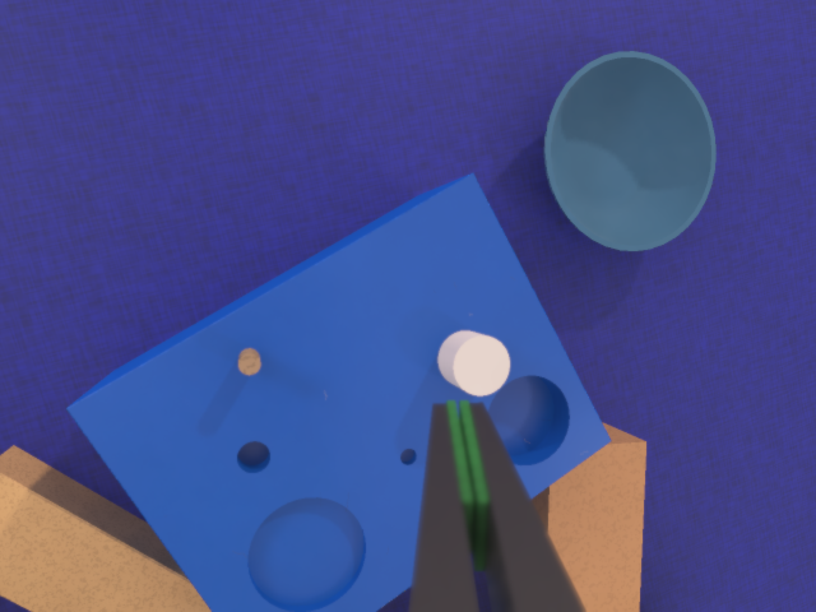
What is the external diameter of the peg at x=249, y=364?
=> 0.8 centimetres.
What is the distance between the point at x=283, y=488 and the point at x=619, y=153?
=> 25.6 centimetres.
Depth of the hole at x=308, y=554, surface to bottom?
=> 0.4 centimetres.
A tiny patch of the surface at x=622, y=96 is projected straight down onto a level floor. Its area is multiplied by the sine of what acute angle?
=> 47 degrees.
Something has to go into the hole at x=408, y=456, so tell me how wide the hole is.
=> 0.7 centimetres.
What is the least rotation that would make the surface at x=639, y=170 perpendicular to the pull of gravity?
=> 2 degrees.
